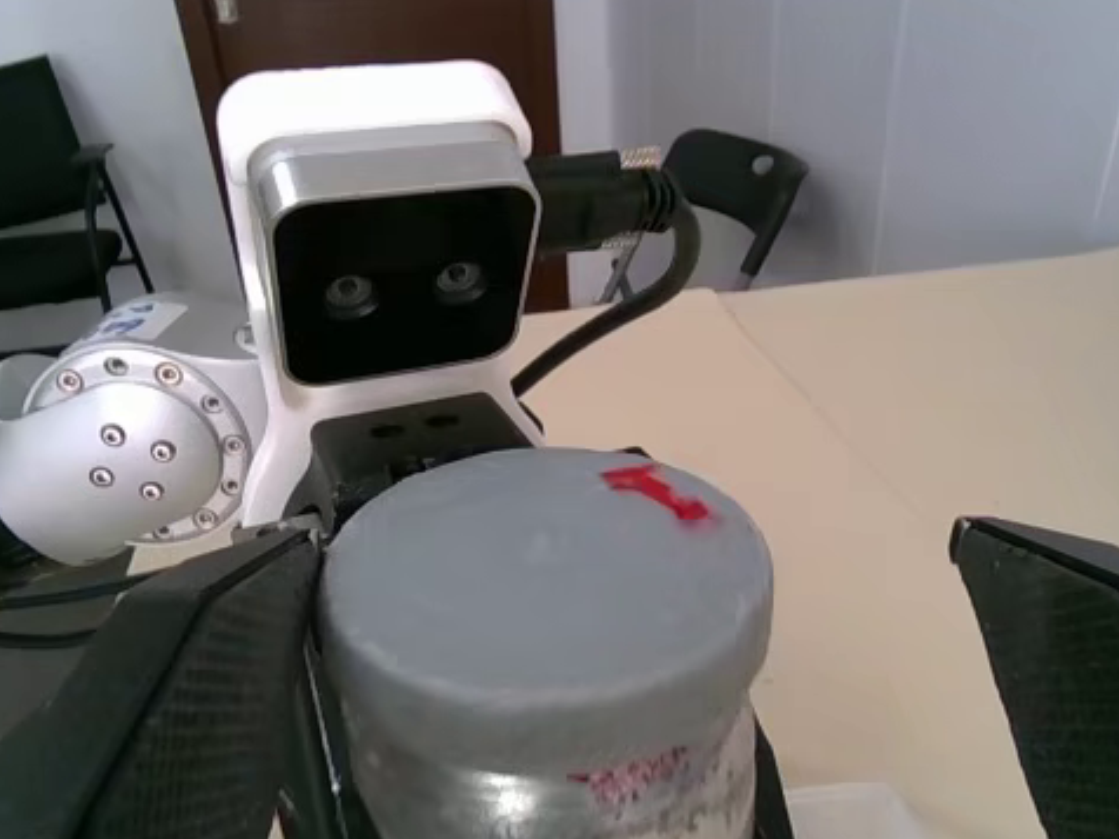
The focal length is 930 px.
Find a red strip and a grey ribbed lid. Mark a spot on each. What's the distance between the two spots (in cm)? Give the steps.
Red strip: at (640, 480), depth ≈ 11.3 cm
Grey ribbed lid: at (541, 616), depth ≈ 9.1 cm
Offset across the image ≈ 1.7 cm
Depth offset = 11.3 - 9.1 = 2.2 cm
Straight-line distance = sqrt(offset across the image^2 + depth offset^2) = sqrt(1.7^2 + 2.2^2) = 2.8 cm
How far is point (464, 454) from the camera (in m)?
0.158
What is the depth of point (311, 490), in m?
0.165
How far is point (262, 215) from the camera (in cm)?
13.2
